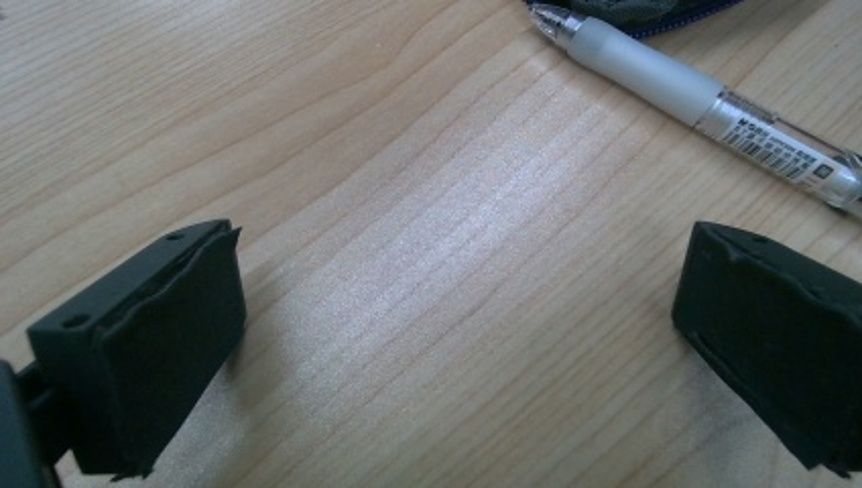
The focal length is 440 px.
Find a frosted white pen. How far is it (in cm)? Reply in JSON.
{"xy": [818, 167], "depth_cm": 10.4}
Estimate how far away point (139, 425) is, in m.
0.06
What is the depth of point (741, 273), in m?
0.07
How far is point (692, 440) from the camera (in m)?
0.09
